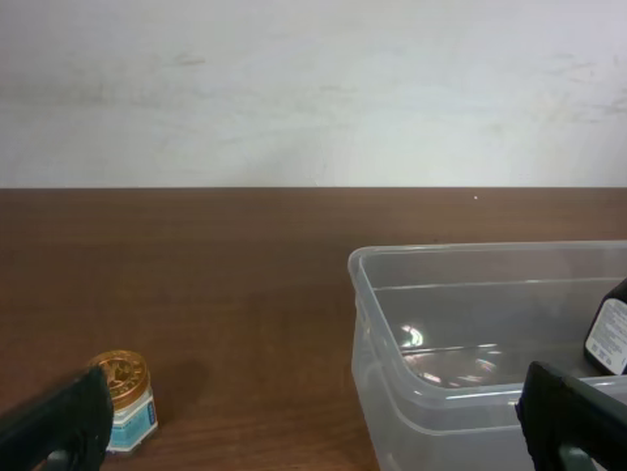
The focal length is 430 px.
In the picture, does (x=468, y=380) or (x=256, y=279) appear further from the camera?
(x=256, y=279)

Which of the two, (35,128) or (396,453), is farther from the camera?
(35,128)

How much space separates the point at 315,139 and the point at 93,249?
0.321 metres

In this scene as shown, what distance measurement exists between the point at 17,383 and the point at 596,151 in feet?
2.728

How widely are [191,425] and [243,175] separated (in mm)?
397

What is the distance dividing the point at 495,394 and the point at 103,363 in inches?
8.45

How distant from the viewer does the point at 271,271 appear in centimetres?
44.0

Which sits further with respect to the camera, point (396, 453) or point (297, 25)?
point (297, 25)

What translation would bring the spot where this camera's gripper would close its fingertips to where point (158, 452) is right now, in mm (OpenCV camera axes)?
(-96, 100, 166)

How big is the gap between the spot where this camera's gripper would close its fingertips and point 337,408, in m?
0.221

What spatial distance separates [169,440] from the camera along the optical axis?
0.269 metres

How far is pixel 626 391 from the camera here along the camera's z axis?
197 millimetres

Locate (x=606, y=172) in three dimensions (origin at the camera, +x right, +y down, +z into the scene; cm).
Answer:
(51.1, -11.0, 72.4)

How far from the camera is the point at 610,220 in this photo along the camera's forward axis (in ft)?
2.017

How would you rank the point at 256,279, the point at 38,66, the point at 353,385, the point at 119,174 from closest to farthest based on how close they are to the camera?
the point at 353,385, the point at 256,279, the point at 38,66, the point at 119,174

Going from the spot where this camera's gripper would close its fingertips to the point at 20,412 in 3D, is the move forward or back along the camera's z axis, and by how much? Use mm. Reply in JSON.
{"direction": "back", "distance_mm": 23}

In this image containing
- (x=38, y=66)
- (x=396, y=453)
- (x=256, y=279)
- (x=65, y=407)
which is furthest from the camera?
(x=38, y=66)

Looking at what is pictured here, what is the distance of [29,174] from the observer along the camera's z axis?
563 millimetres

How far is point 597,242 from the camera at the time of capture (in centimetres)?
32.4

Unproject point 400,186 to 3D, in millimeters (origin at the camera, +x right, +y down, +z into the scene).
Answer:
(137, -77, 667)

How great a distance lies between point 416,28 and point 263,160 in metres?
0.273

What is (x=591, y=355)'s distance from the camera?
0.338 m

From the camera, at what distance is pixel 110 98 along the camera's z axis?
0.537m

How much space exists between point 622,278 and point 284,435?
0.966 feet

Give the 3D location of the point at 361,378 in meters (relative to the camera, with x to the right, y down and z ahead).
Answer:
(0.033, 0.098, 0.289)

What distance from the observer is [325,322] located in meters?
0.378

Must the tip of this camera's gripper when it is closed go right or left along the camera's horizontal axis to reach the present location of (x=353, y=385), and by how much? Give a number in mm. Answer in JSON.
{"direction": "right", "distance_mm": 29}
